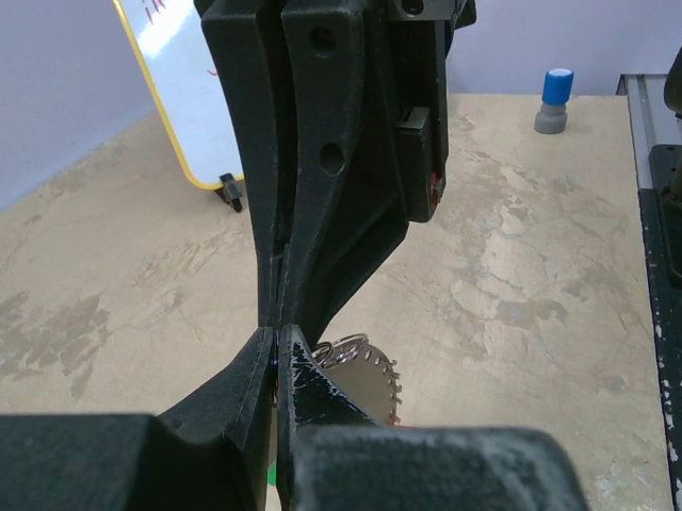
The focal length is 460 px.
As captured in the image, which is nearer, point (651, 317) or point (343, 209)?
point (343, 209)

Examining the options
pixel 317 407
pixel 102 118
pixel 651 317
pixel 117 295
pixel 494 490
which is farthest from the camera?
pixel 102 118

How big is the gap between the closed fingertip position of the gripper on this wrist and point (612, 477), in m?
0.212

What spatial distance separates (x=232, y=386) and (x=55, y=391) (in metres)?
0.314

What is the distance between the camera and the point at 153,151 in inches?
25.06

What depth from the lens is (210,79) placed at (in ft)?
1.570

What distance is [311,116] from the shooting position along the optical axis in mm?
132

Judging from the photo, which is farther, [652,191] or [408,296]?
[652,191]

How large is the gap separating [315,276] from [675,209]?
1.188 feet

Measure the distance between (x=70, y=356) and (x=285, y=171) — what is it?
1.008 feet

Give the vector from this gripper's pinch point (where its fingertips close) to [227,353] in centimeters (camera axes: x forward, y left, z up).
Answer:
(19.3, 6.6, -4.8)

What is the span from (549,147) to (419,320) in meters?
0.291

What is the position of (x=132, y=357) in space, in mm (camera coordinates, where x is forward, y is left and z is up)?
(344, 163, -80)

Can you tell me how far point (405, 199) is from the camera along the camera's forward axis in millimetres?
180

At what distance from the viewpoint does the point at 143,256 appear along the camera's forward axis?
44.6cm

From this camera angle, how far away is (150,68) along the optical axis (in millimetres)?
456

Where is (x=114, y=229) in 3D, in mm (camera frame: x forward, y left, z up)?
(490, 253, 29)

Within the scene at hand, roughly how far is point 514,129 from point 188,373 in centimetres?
45.6

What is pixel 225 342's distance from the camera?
34.8 centimetres

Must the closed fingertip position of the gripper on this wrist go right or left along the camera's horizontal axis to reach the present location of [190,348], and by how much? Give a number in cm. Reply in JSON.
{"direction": "left", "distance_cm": 9.7}

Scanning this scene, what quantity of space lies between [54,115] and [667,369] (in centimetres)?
76.7

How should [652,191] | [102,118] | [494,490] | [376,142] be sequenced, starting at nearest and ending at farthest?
1. [494,490]
2. [376,142]
3. [652,191]
4. [102,118]

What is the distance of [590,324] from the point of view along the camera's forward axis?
32.8 cm

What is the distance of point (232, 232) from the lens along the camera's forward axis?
1.509ft

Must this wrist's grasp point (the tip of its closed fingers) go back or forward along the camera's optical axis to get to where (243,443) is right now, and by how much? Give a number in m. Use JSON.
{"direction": "back", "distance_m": 0.085}

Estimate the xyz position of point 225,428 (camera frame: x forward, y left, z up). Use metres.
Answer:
(0.068, 0.018, -0.026)

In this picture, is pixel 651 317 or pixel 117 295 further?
pixel 117 295
